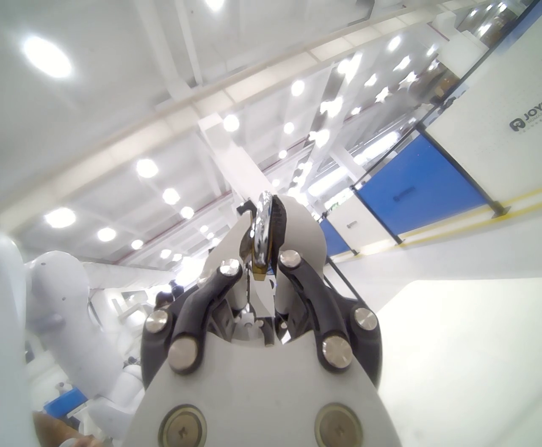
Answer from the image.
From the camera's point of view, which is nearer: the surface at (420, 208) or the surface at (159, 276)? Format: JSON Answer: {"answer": "surface at (420, 208)"}
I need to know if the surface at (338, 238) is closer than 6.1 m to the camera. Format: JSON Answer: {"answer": true}
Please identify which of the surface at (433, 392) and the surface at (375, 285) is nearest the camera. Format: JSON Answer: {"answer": "surface at (433, 392)"}
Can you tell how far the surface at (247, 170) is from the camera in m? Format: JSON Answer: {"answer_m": 3.58}
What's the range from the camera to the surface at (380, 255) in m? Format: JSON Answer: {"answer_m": 3.16}
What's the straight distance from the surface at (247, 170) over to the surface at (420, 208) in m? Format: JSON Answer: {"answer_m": 2.61}
